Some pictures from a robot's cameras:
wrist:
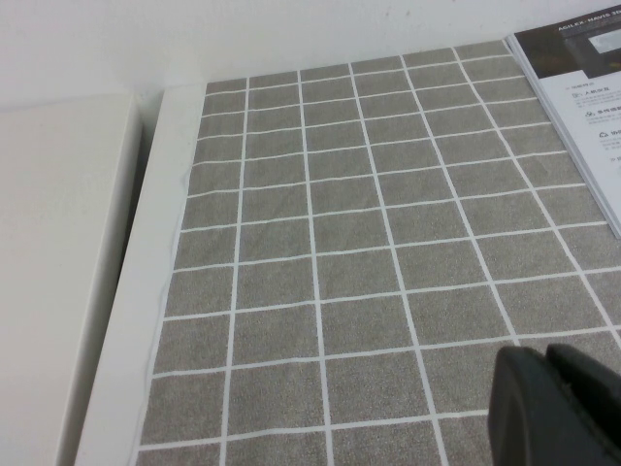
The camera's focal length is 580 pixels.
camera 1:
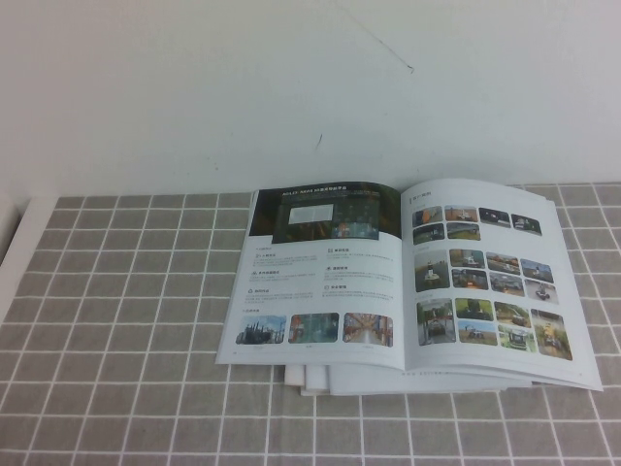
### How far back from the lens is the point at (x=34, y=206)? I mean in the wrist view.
It's about 17.3 in away.

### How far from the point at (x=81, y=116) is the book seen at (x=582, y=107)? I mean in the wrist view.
Just about 16.7 in.

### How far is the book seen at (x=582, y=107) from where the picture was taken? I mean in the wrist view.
Estimated at 17.3 in.

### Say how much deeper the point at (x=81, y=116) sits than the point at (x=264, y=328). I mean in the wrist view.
by 8.6 in

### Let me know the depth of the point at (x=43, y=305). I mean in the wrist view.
Its depth is about 14.1 in.

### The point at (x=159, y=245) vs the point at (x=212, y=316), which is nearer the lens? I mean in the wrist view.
The point at (x=212, y=316), it seems.

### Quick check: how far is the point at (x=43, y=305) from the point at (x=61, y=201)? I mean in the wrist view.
Roughly 4.2 in.

